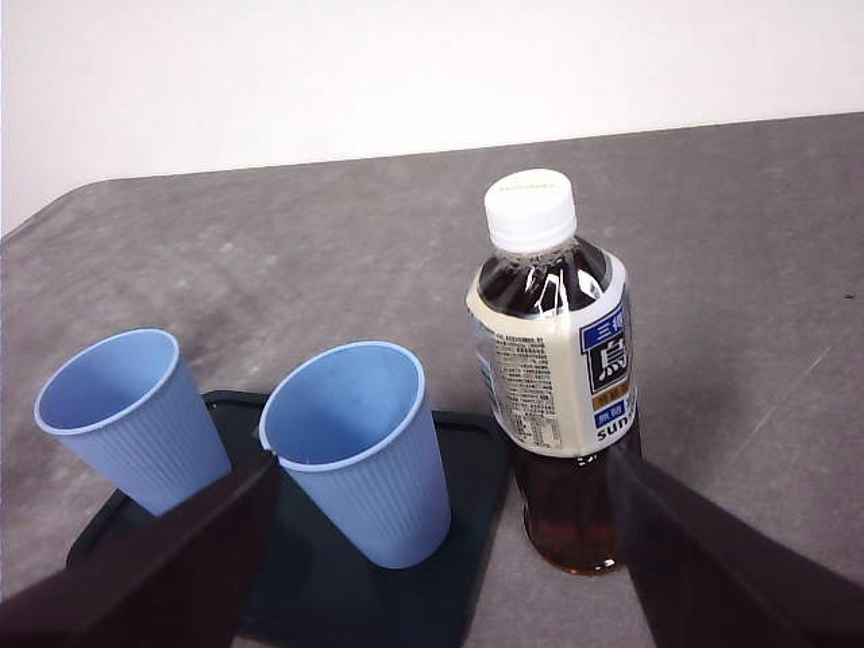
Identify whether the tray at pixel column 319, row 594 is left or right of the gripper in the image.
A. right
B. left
B
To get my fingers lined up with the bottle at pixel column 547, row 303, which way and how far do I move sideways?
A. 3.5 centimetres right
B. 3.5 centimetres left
A
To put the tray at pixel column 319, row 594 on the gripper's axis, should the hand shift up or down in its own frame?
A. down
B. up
A
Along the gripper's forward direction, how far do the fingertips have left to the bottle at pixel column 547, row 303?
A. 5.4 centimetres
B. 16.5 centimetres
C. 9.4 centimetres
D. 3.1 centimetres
C
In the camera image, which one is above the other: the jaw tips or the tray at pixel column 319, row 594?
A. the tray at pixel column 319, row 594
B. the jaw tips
B
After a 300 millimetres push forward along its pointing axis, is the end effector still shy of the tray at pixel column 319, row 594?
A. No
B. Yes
A
